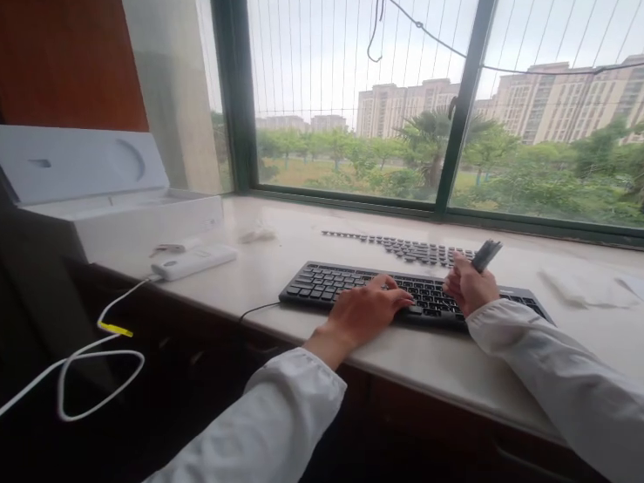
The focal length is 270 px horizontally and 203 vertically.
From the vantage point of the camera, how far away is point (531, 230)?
82.6 centimetres

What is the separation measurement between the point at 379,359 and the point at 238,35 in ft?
4.683

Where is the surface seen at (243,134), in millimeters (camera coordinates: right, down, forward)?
(-349, -631, 1191)

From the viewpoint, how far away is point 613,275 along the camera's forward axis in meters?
0.540

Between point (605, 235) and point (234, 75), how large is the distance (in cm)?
152.6

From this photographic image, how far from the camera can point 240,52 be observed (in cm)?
99.9

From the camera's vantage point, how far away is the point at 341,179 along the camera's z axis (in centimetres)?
632.4

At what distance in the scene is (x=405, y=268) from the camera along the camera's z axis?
0.598 metres

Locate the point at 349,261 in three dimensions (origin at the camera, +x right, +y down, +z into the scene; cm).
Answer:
(6.7, 6.0, 63.6)

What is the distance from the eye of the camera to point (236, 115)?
1.149m

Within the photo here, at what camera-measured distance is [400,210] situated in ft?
3.087

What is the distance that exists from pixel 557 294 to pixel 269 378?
53.0 cm

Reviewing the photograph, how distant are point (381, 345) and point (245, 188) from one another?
3.787 feet

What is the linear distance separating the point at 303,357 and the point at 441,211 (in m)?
0.778

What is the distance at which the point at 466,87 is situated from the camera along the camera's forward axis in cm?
69.6

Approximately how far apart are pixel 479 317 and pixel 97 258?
30.38 inches

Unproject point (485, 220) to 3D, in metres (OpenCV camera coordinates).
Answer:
(0.576, -0.094, 0.882)

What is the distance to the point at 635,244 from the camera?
26.91 inches
